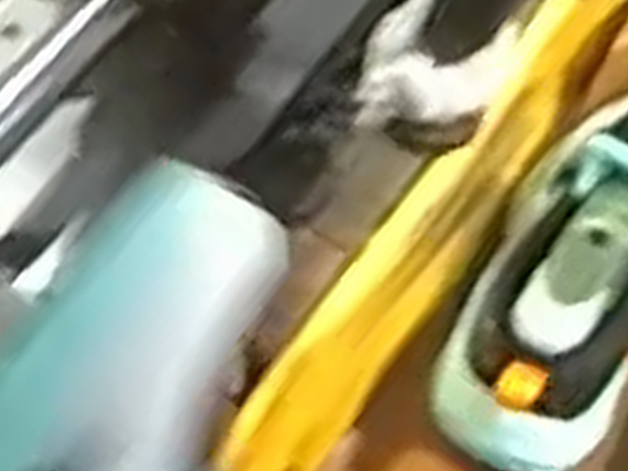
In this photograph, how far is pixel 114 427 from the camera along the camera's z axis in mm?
353

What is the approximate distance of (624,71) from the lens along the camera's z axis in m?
0.873

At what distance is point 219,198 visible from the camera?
37.3 centimetres

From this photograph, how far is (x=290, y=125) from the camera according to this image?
0.772 metres

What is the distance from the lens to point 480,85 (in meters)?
0.644

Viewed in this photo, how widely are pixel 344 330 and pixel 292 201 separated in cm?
5.7

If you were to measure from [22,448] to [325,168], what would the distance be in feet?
1.384

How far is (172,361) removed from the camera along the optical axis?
36.0 cm

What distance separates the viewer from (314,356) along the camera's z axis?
28.41 inches

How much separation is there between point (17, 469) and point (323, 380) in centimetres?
39.0

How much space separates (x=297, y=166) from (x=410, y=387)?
4.62 inches

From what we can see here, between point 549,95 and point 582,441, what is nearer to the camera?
point 582,441

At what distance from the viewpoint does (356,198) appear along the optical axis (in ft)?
2.474

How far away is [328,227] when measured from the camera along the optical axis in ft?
2.444

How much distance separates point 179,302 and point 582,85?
54.8 centimetres

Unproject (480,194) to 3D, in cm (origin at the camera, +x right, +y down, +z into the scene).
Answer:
(7.6, -1.9, 83.4)

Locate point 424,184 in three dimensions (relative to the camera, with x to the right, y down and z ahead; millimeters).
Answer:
(46, -21, 769)

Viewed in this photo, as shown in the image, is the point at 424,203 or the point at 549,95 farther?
the point at 549,95

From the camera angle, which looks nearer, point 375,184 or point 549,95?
point 375,184

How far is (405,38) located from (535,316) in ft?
0.438

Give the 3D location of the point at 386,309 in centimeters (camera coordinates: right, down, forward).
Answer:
(3.1, 3.2, 77.7)
